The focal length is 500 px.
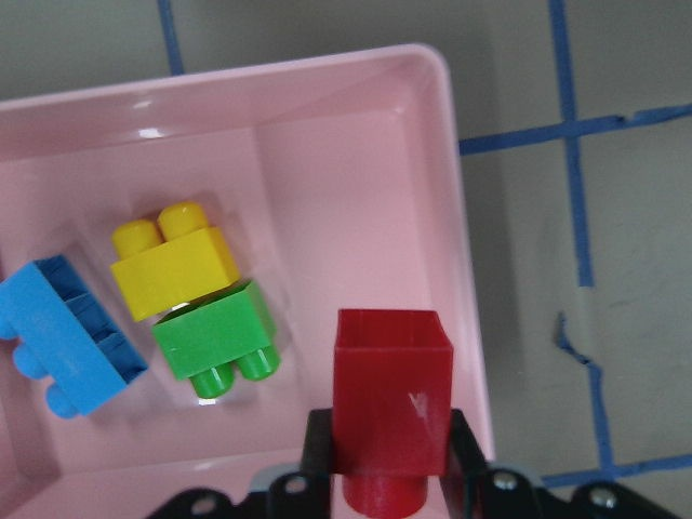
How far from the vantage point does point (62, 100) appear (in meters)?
0.222

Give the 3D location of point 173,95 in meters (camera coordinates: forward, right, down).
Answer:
(0.237, -0.082, -0.077)

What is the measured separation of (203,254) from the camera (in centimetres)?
29.4

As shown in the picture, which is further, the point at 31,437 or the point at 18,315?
the point at 31,437

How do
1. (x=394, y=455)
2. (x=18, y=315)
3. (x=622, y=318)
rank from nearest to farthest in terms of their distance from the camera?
(x=394, y=455) < (x=18, y=315) < (x=622, y=318)

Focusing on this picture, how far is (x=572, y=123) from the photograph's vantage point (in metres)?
0.323

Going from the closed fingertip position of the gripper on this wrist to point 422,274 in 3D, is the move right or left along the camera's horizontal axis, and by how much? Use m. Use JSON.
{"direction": "right", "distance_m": 0.037}

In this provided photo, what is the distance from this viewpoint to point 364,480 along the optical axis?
0.454 ft

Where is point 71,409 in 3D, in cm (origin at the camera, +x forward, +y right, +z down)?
(31.5, -17.3, 9.4)

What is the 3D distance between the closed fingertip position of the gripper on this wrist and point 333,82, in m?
0.175

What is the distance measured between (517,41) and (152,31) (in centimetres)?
22.9

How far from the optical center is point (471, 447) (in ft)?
0.429

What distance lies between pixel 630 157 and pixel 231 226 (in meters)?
0.262

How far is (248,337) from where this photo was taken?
0.301 meters

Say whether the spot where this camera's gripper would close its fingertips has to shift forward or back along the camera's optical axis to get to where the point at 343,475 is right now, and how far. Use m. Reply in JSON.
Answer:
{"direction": "back", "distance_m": 0.024}

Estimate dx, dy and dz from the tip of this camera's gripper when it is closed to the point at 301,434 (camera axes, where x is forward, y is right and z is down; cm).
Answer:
(18.6, -4.4, 6.2)

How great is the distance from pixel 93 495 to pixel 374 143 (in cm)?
29.6

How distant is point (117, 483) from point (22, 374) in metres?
0.099

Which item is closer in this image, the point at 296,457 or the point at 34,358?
the point at 34,358

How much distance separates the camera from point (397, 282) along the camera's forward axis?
1.085ft

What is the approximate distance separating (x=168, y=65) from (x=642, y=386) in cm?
38.0

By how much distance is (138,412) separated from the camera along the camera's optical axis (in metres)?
0.345

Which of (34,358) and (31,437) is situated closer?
(34,358)

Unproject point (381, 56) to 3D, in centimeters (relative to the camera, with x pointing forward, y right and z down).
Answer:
(22.4, 1.5, -9.0)

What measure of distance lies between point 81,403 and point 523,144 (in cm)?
32.2

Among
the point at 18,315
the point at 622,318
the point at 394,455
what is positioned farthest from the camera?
the point at 622,318

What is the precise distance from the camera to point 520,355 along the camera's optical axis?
341mm
